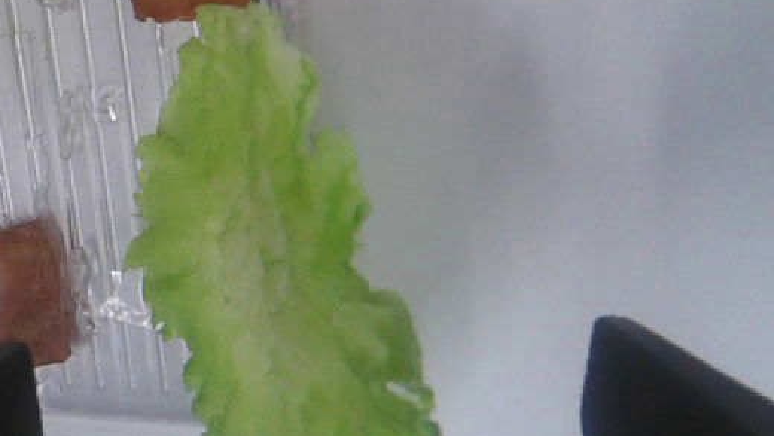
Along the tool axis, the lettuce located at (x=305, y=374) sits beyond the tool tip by 0.016 m.
